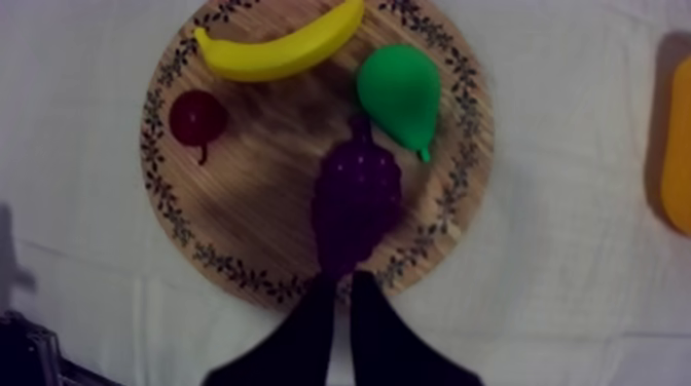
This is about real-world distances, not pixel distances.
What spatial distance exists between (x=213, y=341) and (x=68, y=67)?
0.324 meters

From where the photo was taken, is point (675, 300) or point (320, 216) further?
point (675, 300)

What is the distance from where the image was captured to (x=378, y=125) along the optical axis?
11.62 inches

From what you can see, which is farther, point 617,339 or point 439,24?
point 617,339

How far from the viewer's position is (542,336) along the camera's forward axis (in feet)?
1.095

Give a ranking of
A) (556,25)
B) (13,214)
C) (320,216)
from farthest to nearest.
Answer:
(13,214), (556,25), (320,216)

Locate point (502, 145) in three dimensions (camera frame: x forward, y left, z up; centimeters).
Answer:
(32.3, -12.4, 4.2)

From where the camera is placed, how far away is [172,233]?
324 mm

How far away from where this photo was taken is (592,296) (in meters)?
0.330

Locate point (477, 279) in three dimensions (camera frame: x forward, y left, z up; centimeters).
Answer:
(33.1, -10.5, -7.4)

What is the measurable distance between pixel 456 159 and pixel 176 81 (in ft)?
0.816

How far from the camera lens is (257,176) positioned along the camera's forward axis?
32.7 centimetres

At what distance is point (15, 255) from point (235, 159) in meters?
0.326

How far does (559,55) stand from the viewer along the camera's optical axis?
1.036 feet

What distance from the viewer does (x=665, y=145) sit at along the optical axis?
31.8 cm

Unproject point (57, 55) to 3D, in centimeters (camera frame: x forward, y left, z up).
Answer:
(32.8, 32.8, 15.2)

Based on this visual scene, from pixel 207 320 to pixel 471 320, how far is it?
0.242 metres

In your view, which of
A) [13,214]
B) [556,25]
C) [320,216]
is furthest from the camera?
[13,214]

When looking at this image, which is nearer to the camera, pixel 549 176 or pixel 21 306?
pixel 549 176

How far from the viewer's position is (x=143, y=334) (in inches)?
13.61

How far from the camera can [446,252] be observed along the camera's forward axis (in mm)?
318

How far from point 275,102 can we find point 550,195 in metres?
0.252

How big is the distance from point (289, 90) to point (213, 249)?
0.150 m
